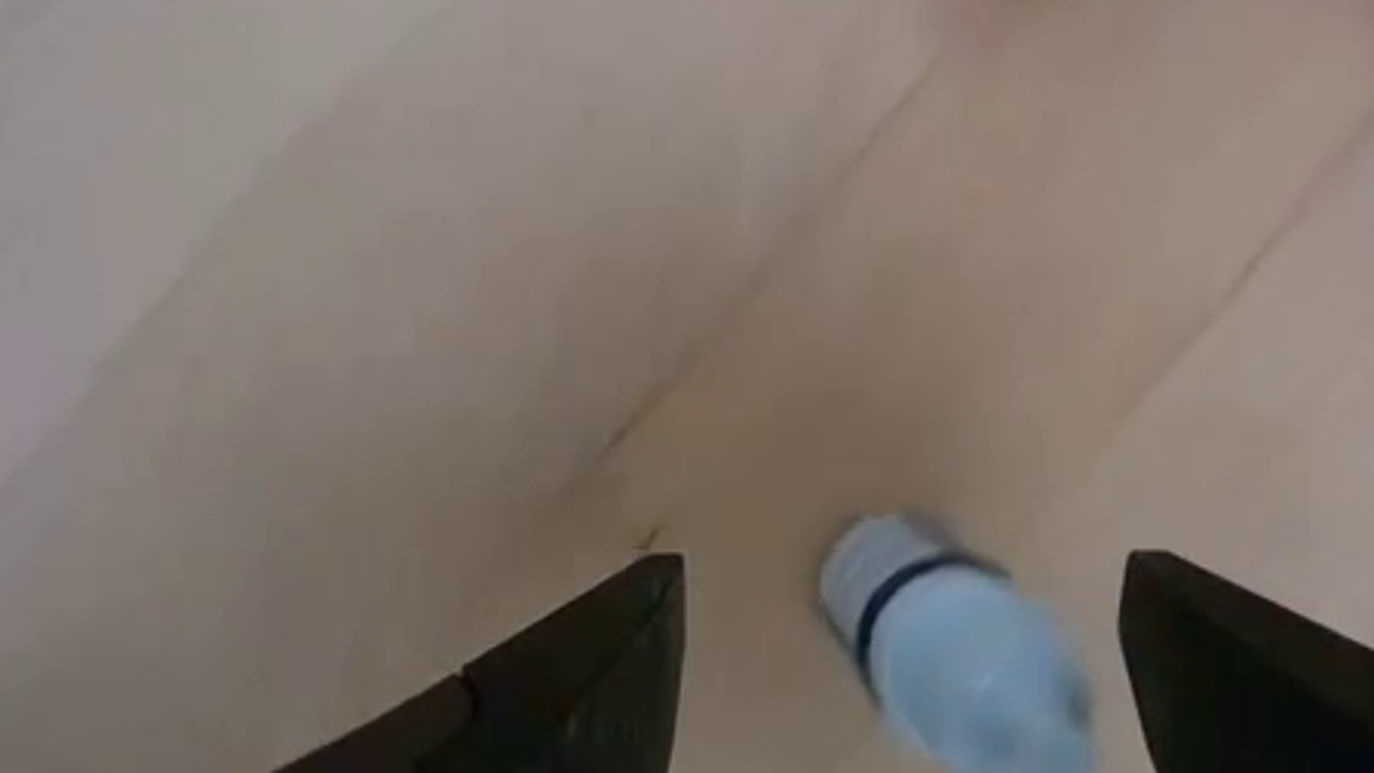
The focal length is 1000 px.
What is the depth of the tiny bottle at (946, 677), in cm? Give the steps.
Real span ~ 1.7 cm
Edges: (900, 733), (1017, 595)
Span in the image = sqrt((1017 - 900)**2 + (733 - 595)**2) = 181 px
Distance from the camera = focal length * real span / span in the image = 1000 * 1.7 / 181 = 9.4 cm
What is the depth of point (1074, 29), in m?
0.118
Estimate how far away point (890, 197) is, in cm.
11.6
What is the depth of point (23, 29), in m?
0.099
